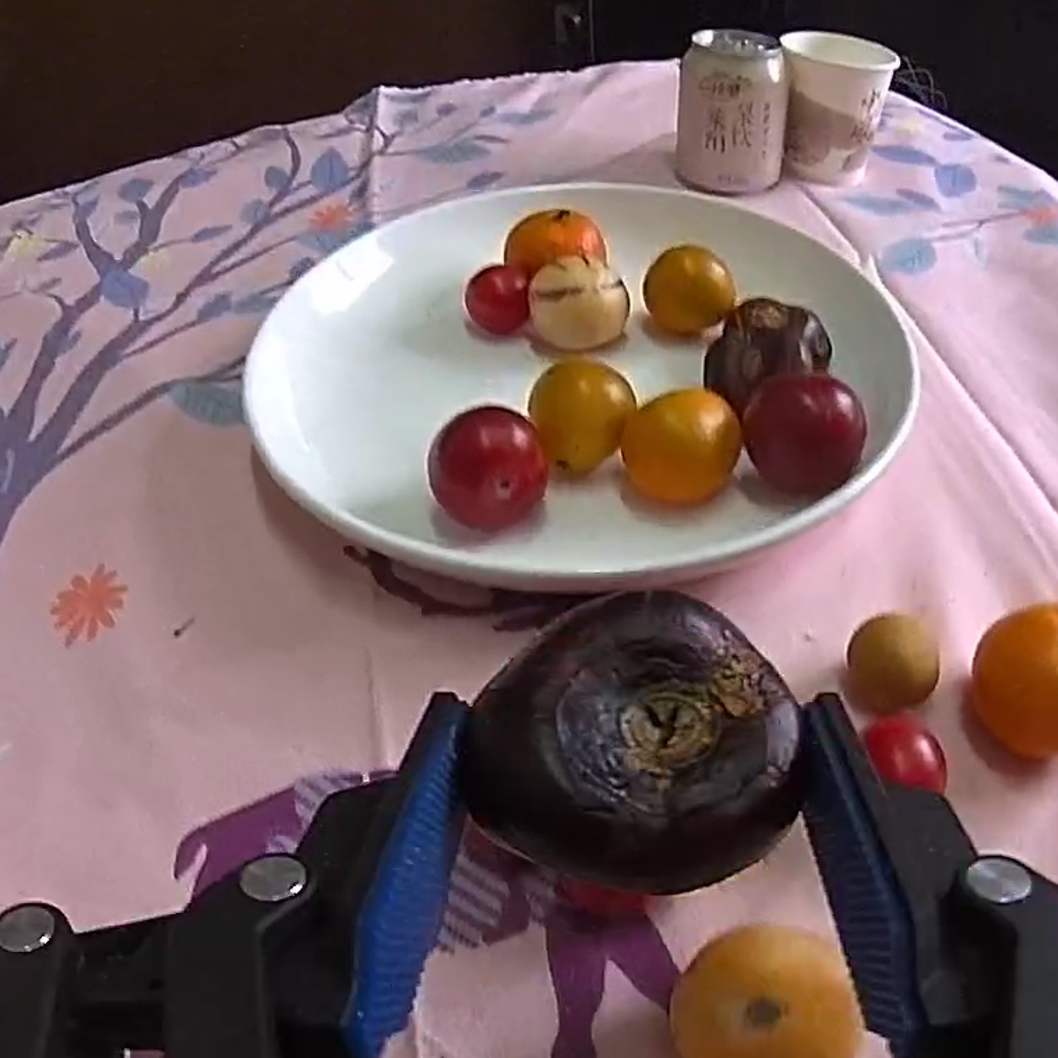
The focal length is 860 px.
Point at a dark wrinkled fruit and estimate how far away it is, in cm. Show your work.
Position in the image: (632, 747)
Opposite edges: (465, 742), (797, 742)
Span in pixels = 797 - 465 = 332 px
Physical span ~ 4.4 cm
Depth = focal length * physical span / span in pixels = 860 * 4.4 / 332 = 11.4 cm
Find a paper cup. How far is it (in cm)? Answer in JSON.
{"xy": [835, 73], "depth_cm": 44.2}
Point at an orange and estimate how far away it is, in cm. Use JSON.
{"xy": [765, 1012], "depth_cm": 15.7}
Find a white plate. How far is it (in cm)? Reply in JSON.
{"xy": [369, 356], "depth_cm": 34.4}
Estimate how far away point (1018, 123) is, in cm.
134.7
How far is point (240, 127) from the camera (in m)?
1.010
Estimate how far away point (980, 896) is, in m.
0.072
